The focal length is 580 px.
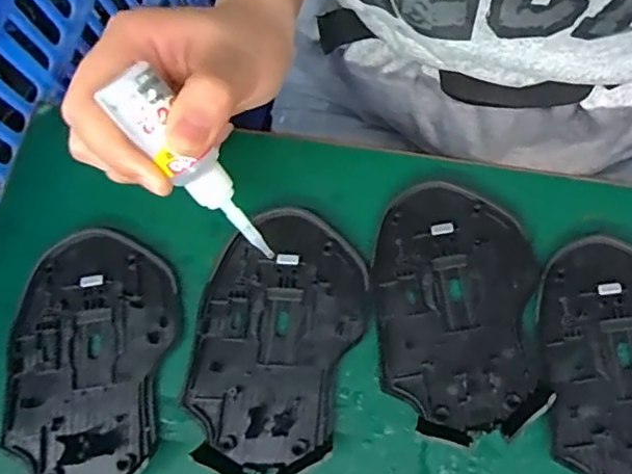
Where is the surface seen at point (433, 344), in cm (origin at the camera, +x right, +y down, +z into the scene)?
(5.3, 4.8, 25.6)

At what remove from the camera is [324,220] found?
0.284 m

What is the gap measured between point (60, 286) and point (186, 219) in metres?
0.063

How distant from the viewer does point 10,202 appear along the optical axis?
31.1 cm

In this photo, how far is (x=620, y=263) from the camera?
0.826 ft

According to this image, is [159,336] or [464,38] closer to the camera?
[464,38]

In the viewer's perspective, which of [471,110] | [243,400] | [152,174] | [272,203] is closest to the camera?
[152,174]

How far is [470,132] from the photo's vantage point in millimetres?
352

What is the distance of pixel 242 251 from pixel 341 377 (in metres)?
0.074

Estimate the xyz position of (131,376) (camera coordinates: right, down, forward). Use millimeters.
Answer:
(-80, 61, 274)

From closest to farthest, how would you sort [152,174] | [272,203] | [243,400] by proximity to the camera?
[152,174]
[243,400]
[272,203]

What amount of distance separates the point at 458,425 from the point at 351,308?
0.068 m

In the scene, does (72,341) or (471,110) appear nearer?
(72,341)

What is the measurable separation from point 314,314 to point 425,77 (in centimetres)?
17.6

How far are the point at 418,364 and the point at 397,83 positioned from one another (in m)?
0.187

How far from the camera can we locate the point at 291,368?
263 millimetres

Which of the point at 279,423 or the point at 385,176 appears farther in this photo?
the point at 385,176

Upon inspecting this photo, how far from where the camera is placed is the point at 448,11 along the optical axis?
0.236 meters

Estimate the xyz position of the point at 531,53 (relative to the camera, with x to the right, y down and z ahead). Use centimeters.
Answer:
(10.0, -8.5, 25.5)

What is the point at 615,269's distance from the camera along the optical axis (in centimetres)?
25.1

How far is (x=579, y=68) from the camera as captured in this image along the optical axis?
0.268 m

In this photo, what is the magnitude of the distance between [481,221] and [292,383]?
0.113 meters

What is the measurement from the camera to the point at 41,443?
26.9 cm
